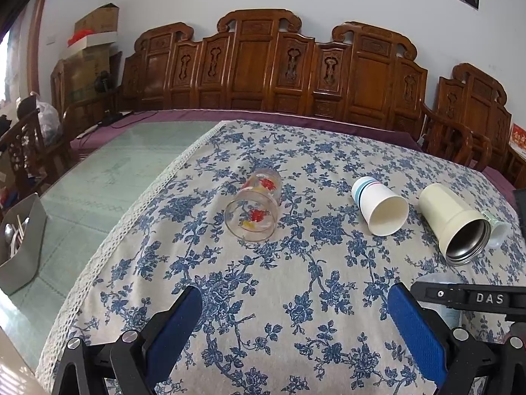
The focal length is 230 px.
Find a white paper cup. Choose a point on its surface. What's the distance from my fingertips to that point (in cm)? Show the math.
Where the fingertips would meet: at (294, 281), depth: about 13.1 cm
White paper cup: at (384, 211), depth: about 32.0 cm
Ahead = object depth - fingertip depth = 32.0 - 13.1 = 18.9 cm
Right of the fingertips: about 13.1 cm
Down from the fingertips: about -4.9 cm
Total distance = sqrt(ahead^2 + right^2 + down^2) = sqrt(18.9^2 + 13.1^2 + (-4.9)^2) = 23.5 cm
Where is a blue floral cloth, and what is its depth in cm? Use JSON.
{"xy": [294, 360], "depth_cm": 18.9}
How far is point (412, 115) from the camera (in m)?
1.176
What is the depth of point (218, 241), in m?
0.296
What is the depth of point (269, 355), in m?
0.190
